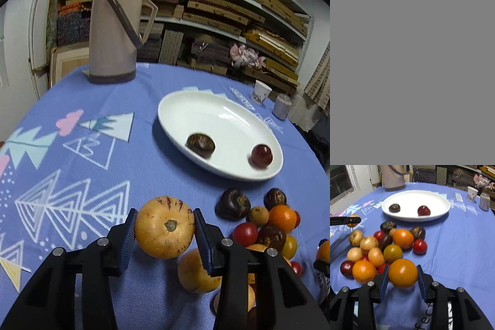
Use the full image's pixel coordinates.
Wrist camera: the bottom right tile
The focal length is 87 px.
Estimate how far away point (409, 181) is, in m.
1.16
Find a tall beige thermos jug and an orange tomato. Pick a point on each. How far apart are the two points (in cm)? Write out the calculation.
Tall beige thermos jug: pixel (393, 171), depth ≈ 39.8 cm
Orange tomato: pixel (403, 273), depth ≈ 9.1 cm
Offset in the image plane ≈ 50.7 cm
Depth offset = 39.8 − 9.1 = 30.7 cm
Total distance = √(offset in the image plane² + depth offset²) = √(50.7² + 30.7²) = 59.3 cm
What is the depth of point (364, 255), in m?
0.18
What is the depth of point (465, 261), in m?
0.15
